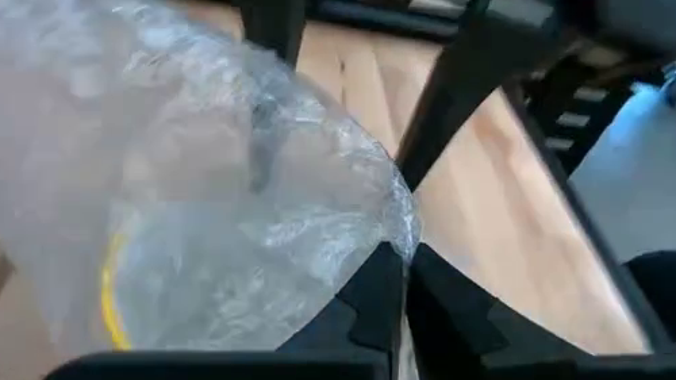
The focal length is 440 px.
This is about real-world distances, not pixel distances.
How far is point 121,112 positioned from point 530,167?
343 millimetres

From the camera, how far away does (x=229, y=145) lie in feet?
0.507

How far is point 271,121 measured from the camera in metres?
0.153

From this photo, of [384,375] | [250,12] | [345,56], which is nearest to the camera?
[384,375]

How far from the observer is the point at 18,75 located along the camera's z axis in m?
0.163

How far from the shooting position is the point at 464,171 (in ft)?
1.225

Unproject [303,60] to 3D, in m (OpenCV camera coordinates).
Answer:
(-0.034, -0.131, 0.443)

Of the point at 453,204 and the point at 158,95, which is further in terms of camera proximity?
the point at 453,204

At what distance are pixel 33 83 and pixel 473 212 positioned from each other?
0.921 ft

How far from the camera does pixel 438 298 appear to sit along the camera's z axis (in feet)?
0.241

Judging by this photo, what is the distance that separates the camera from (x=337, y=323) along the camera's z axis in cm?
6.5

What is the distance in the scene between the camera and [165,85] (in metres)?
0.158

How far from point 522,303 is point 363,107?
0.214 metres

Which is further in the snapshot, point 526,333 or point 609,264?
point 609,264

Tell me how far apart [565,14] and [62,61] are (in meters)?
0.178

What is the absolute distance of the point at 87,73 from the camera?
0.161m

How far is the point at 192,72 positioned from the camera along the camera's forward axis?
0.157 metres

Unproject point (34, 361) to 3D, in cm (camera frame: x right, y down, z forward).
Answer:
(-14.1, 8.0, 21.1)

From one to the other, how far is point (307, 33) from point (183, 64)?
0.353 meters

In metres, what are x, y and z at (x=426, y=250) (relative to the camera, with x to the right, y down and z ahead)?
(0.020, 0.014, 0.098)

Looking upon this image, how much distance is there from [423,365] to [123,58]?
146 millimetres

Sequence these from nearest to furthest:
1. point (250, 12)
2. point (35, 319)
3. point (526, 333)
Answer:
point (526, 333), point (250, 12), point (35, 319)
